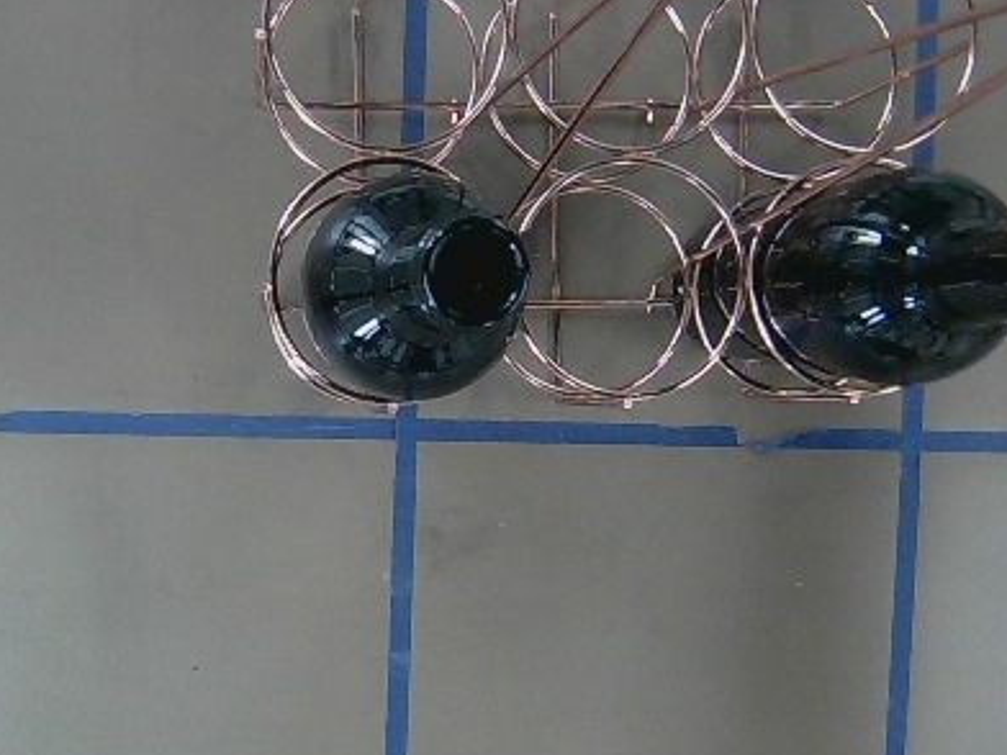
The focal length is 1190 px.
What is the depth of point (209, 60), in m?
0.515
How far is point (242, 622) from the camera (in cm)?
53.1
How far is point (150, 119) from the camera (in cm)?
51.4
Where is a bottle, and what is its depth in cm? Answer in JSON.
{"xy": [414, 278], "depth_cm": 28.6}
